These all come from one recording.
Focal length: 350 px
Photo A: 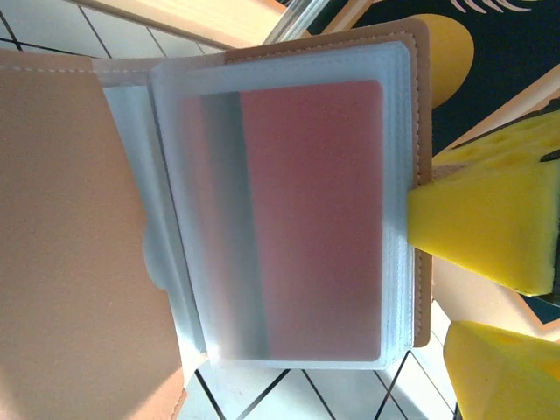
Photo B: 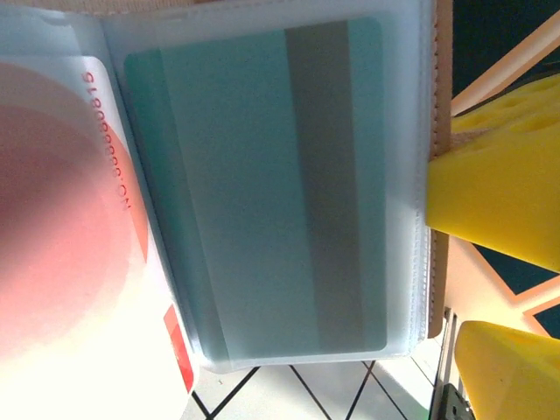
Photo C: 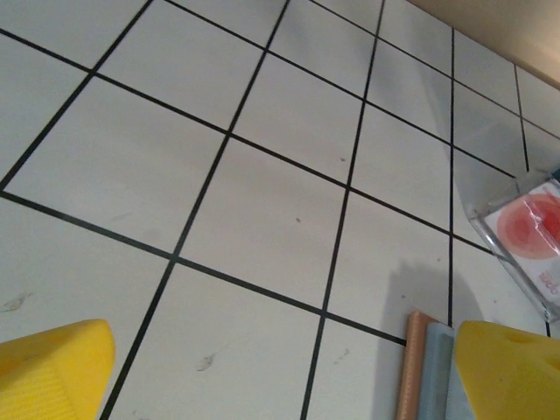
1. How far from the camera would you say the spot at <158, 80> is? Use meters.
about 0.25 metres
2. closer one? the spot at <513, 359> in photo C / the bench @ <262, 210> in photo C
the spot at <513, 359> in photo C
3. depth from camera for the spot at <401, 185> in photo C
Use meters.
about 0.29 metres
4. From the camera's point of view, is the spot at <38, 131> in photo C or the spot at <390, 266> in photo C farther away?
the spot at <390, 266> in photo C
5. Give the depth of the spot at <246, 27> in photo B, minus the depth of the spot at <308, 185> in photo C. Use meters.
-0.19 metres
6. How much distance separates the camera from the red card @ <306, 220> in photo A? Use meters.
about 0.10 metres
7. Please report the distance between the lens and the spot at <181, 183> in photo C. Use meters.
about 0.22 metres
